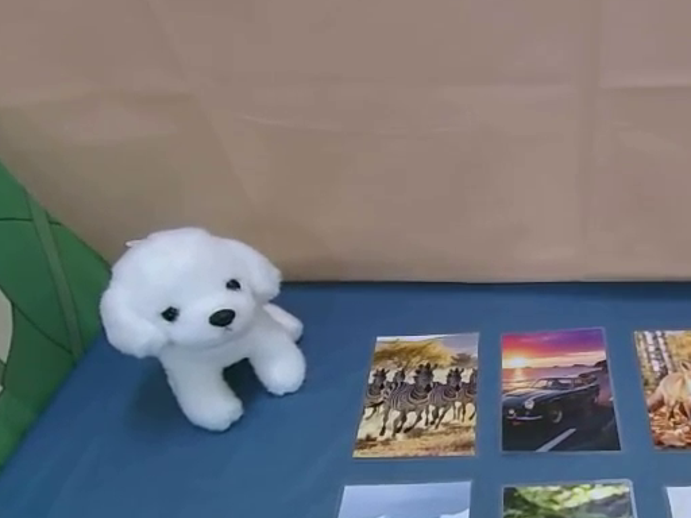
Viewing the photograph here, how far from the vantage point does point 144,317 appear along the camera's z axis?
1.753 feet

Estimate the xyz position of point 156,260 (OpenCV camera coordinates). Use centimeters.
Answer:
(-13.1, 0.2, 53.2)

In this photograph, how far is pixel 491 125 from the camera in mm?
538

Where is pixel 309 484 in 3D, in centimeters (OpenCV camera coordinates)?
(-3.0, 20.8, 55.7)

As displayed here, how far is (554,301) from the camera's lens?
26.16 inches

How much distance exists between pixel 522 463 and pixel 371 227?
287 mm

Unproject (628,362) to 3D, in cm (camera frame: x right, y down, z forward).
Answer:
(26.9, 11.2, 57.9)

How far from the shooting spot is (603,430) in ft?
1.732

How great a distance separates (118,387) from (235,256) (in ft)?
0.738

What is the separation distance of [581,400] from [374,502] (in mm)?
206

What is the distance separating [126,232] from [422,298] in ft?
0.973

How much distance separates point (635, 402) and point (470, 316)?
8.01 inches

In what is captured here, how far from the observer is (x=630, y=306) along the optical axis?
25.16 inches

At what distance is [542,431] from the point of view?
1.767 ft

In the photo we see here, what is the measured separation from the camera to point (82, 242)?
2.486 feet

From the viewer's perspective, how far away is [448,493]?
513 mm

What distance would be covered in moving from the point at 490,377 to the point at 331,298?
210mm

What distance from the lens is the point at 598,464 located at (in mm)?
500
